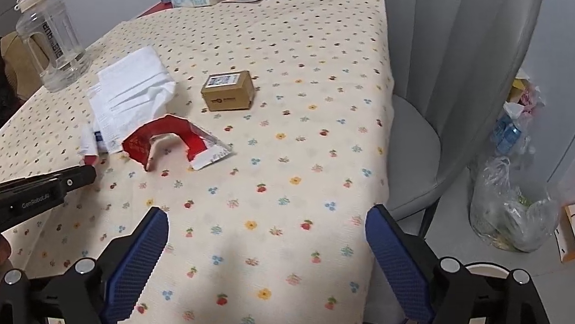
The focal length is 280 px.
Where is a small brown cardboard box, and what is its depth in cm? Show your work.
Position in the image: (232, 89)
Edge pixels: (225, 73), (230, 109)
Span in pixels = sqrt((230 - 225)^2 + (109 - 73)^2) = 36 px
True span: about 3.8 cm
Distance from the camera = focal length * true span / span in pixels = 280 * 3.8 / 36 = 29.6 cm
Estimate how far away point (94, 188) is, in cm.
24.1
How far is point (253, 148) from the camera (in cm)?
24.5
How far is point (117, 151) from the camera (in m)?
0.250
